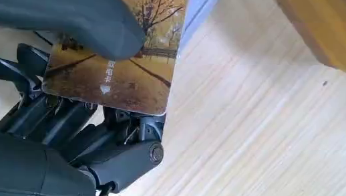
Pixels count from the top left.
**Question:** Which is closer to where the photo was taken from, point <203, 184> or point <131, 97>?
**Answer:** Point <131, 97>

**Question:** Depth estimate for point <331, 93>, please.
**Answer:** 25.5 cm

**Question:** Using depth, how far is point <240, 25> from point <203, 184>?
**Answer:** 12.6 cm

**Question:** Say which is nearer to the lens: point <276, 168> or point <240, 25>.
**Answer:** Point <240, 25>

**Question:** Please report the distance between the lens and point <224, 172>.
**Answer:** 24.1 cm

